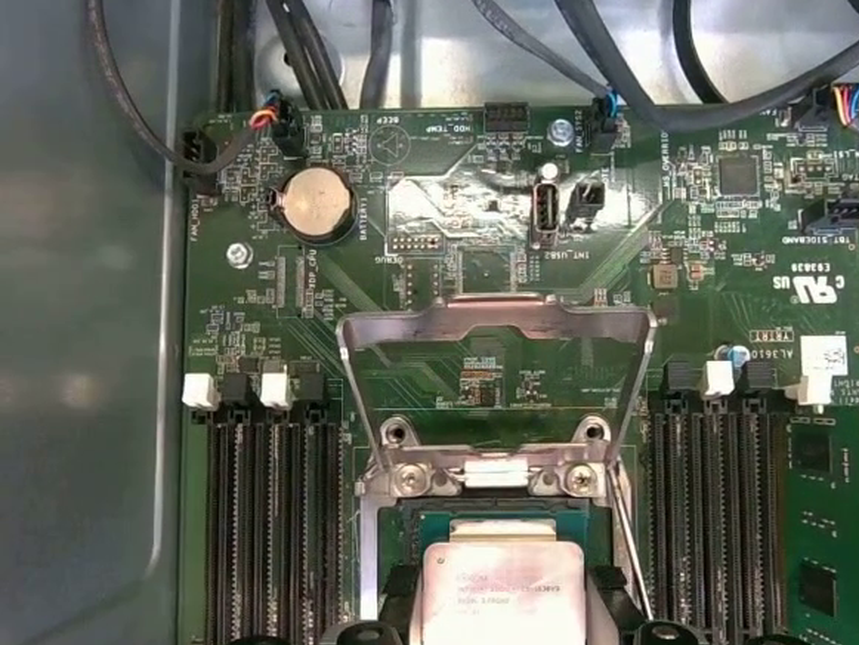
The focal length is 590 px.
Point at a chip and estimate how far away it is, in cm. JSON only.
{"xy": [737, 169], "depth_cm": 17.0}
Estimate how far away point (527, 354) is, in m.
0.168
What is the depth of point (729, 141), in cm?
17.1
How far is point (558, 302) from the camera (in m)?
0.168
